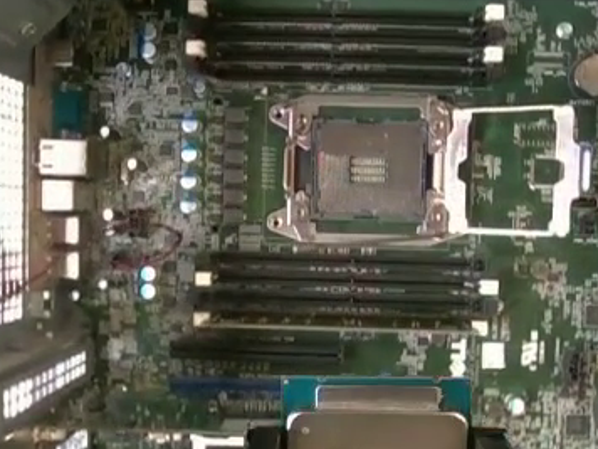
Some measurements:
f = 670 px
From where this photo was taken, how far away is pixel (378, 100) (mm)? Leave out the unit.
342
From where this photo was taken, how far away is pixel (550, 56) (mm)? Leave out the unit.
338
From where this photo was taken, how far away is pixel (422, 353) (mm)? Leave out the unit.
344
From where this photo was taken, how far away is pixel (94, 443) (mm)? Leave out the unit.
357
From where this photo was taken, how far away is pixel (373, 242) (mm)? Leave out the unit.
344
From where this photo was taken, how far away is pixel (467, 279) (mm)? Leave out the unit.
337
